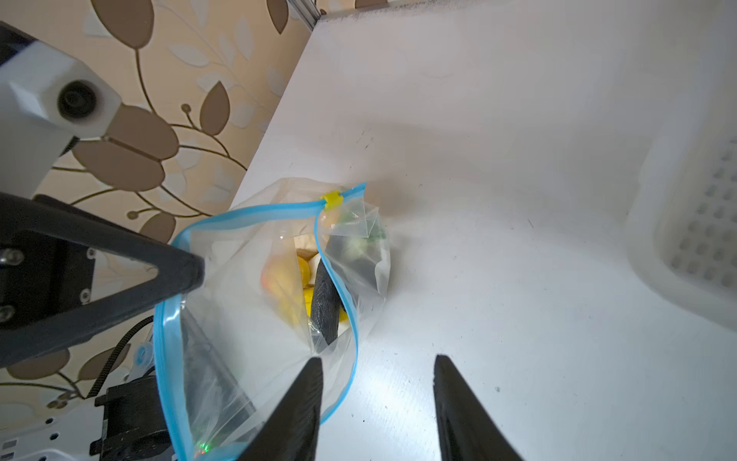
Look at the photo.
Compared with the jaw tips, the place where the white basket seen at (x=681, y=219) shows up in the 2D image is higher.
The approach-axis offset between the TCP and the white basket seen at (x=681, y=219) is 0.14 m.
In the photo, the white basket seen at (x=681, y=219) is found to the right of the gripper.
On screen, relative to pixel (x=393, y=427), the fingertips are higher.
